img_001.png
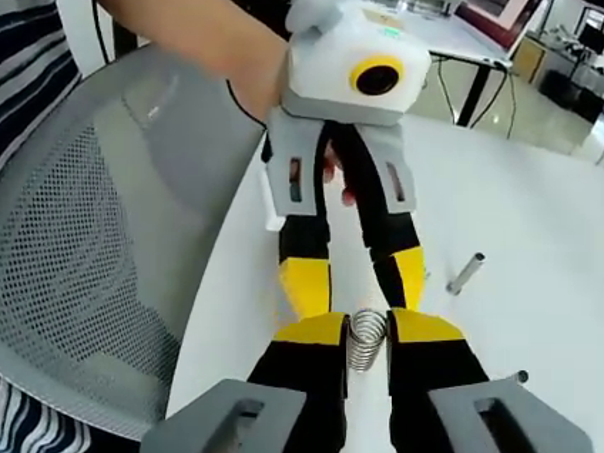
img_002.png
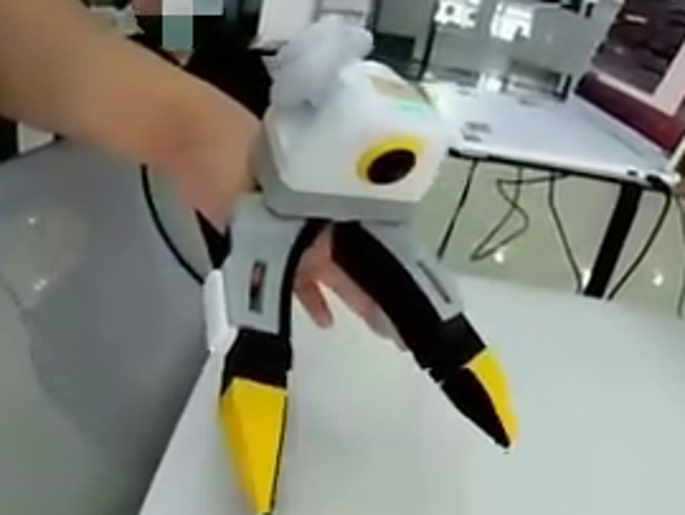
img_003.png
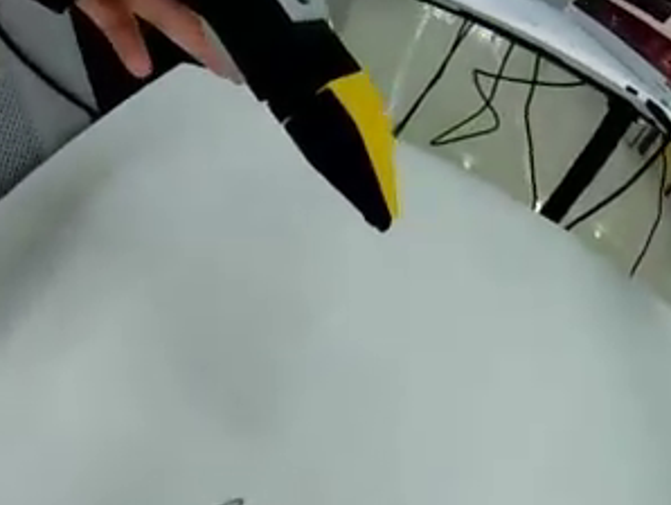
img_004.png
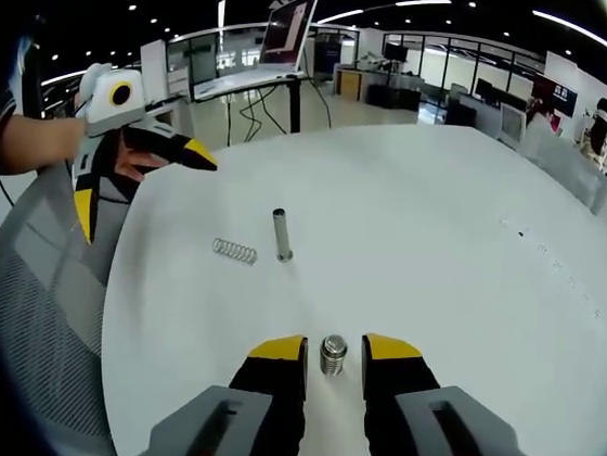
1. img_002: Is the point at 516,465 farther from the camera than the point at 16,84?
Yes
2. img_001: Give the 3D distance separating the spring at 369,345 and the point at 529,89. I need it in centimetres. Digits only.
500.2
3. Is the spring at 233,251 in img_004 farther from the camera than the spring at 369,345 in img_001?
Yes
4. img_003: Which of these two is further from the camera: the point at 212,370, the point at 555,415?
point at 555,415
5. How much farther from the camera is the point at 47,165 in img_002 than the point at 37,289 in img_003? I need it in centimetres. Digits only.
11.8
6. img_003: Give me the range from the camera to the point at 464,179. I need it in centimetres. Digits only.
39.1
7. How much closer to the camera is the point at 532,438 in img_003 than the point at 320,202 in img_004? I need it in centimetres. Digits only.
9.1
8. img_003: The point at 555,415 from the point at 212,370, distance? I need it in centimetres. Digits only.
18.7
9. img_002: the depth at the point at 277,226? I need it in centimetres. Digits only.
23.5
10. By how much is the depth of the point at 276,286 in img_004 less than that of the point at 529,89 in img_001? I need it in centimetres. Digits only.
301.4
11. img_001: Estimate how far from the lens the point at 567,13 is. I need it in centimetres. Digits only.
255.1
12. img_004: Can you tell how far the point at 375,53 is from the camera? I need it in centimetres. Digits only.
395.4
